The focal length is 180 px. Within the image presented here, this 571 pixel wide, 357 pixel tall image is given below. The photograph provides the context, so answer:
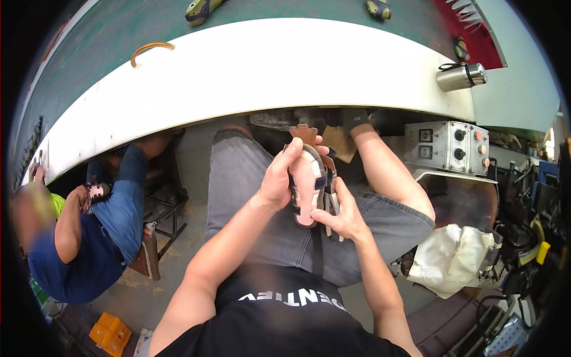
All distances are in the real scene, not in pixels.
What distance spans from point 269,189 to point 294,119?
79.3 centimetres

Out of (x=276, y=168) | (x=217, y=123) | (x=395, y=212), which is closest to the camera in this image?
(x=276, y=168)

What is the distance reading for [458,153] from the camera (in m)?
0.450

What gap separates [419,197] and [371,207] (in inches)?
5.23

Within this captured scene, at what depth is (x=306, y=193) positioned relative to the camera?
0.318 m

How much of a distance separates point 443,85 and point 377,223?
0.499 meters

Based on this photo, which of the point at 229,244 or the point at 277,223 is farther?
the point at 277,223

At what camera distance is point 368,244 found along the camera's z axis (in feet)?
1.084

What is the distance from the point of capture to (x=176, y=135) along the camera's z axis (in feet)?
3.171

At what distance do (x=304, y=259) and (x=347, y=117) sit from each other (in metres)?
0.446

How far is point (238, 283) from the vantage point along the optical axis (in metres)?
0.314

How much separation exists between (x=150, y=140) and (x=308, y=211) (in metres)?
0.759

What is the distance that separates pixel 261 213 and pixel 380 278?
0.280 meters

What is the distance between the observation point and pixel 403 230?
0.366 meters

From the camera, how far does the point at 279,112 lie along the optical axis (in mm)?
971

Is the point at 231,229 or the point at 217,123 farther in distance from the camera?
the point at 217,123

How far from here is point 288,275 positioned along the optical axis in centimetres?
33.6

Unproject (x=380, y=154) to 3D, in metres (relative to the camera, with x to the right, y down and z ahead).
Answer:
(0.242, -0.082, 0.457)

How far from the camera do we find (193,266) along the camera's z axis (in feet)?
0.957

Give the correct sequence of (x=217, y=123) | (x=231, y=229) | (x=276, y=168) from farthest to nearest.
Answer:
(x=217, y=123)
(x=231, y=229)
(x=276, y=168)

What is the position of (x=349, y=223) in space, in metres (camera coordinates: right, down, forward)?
(0.106, 0.073, 0.324)

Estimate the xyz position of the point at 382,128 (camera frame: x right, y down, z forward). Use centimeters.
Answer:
(63.6, -39.1, 114.9)

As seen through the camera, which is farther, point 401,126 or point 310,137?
point 401,126
